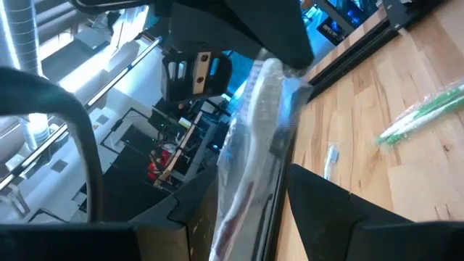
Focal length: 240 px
Prompt: What's the end-effector-frame vertical offset between the gripper's line and the toothbrush located at (262, 116)? Use mm.
Response: up: 28

Prompt: How far must I translate sideways so my jaws align with the toothbrush located at (262, 116)? Use mm.
Response: right: 2

